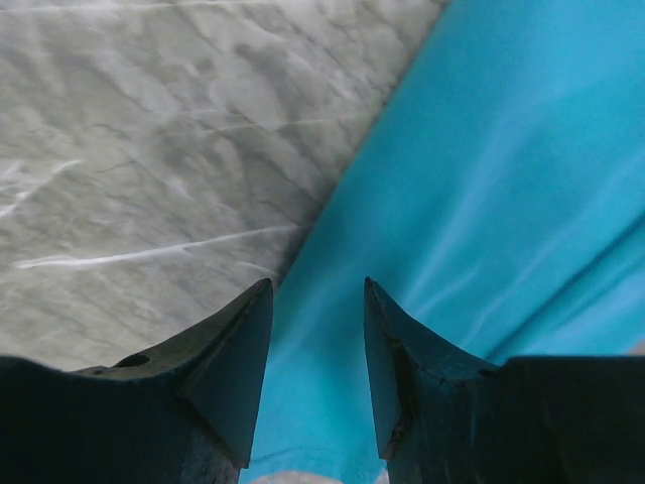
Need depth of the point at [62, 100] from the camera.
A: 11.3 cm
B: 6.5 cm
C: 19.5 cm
A
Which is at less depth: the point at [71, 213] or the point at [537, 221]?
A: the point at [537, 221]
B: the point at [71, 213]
B
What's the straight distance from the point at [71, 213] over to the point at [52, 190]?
0.9 cm
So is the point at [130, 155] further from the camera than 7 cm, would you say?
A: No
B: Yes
B
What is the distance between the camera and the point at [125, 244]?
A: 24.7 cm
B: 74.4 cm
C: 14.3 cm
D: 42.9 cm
C
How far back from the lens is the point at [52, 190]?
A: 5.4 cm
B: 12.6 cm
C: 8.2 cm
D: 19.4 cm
B
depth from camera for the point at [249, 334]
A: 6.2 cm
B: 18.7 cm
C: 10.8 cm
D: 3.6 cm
C
